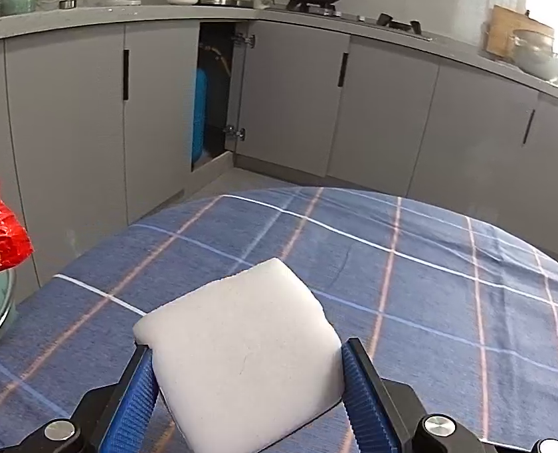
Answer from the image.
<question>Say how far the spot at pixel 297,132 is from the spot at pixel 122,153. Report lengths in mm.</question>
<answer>Around 885 mm.</answer>
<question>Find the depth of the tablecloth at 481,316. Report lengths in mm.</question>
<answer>Around 316 mm.</answer>
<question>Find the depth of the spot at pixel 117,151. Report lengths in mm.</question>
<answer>Around 1122 mm.</answer>
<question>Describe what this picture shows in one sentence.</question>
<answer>A gripper holds a soft-looking white block above a table with a blue plaid cloth, in a kitchen with grey cabinets.</answer>
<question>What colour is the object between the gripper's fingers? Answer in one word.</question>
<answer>White</answer>
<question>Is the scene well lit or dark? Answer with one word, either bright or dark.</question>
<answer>Bright</answer>
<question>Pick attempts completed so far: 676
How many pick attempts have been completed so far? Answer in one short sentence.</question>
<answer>So far, 676 pick attempts have been completed.</answer>
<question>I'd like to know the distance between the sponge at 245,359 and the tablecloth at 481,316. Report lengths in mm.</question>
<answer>Around 277 mm.</answer>
